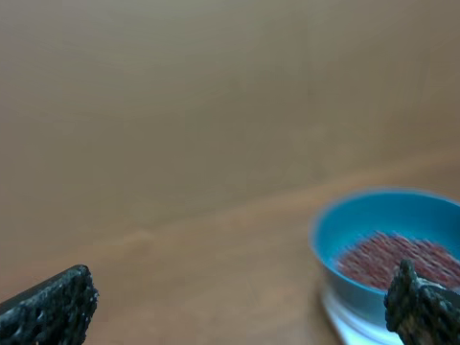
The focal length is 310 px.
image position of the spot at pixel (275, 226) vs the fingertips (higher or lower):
Higher
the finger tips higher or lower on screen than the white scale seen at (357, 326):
Higher
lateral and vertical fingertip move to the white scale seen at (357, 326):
0.106 meters right, then 0.190 meters down
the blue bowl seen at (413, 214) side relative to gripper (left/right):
Right
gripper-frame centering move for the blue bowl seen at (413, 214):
0.197 meters right, then 0.133 meters down
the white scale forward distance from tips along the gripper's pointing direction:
0.131 meters
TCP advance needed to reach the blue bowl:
0.238 meters
